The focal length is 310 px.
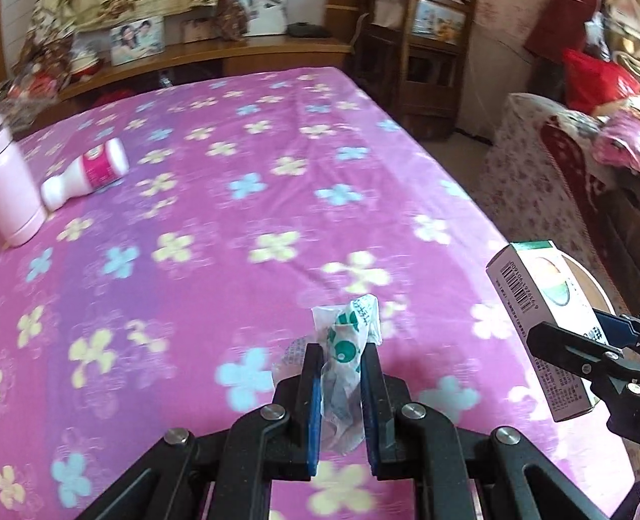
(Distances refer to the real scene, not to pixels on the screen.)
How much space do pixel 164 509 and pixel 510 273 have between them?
0.180 m

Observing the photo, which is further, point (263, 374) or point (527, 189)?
point (527, 189)

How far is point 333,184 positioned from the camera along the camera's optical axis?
316mm

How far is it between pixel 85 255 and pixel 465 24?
63.82 inches

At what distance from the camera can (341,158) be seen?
1.165 ft

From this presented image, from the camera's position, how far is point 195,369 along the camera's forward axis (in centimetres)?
18.0

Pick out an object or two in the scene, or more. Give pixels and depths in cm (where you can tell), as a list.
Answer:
- pink flask (4,189)
- flowered sofa (615,179)
- pink flowered table (216,209): 28.0 cm
- wooden shelf (418,63): 122.8 cm

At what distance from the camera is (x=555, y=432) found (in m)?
0.154

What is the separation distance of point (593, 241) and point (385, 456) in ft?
2.497

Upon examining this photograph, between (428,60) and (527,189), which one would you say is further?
(428,60)

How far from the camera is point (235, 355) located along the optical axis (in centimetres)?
18.9

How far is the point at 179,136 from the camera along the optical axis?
14.98 inches

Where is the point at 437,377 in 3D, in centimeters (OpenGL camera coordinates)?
(7.8, -7.9, -18.7)

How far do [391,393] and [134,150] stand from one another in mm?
435

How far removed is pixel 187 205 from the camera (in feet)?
0.925

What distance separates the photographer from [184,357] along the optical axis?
0.184 metres

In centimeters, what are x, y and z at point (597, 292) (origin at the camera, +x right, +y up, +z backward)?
(46.3, -4.9, -36.2)

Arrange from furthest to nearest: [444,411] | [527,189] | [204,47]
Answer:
[204,47]
[527,189]
[444,411]
